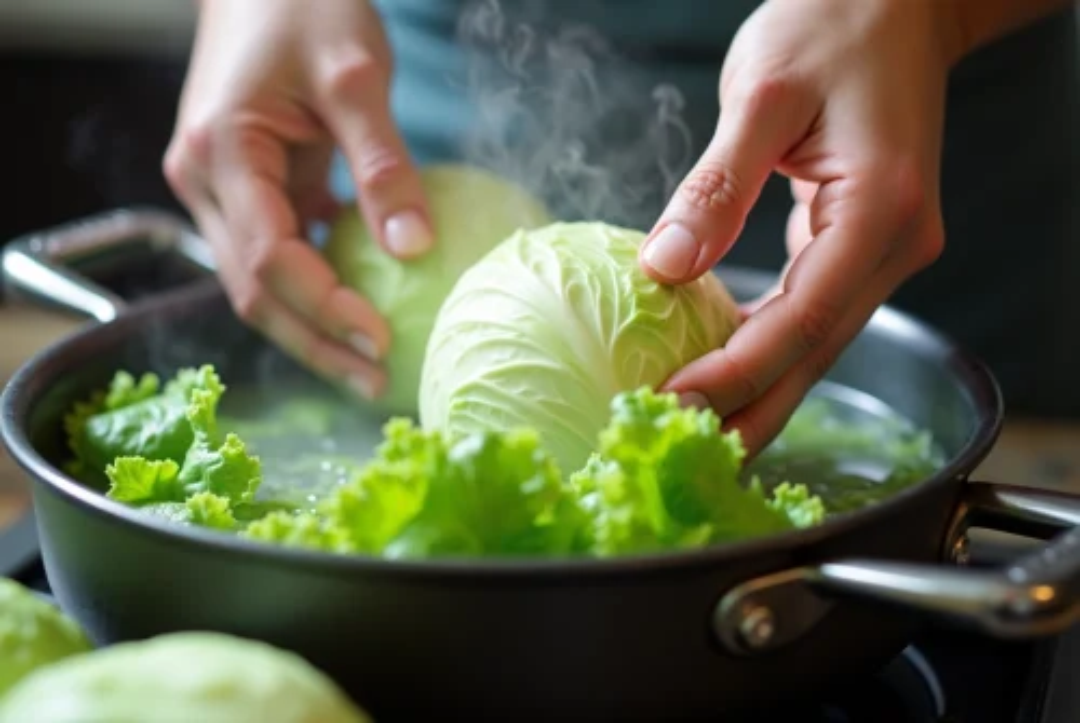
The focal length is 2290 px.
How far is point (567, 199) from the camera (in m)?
1.000
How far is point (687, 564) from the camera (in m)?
0.655
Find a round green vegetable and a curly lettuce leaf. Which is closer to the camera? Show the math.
Round green vegetable: pixel (562, 335), depth: about 80.8 cm
Curly lettuce leaf: pixel (675, 482), depth: about 69.6 cm
Compare the depths: 69.6 < 80.8
Closer to the camera: curly lettuce leaf
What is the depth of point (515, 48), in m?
1.075
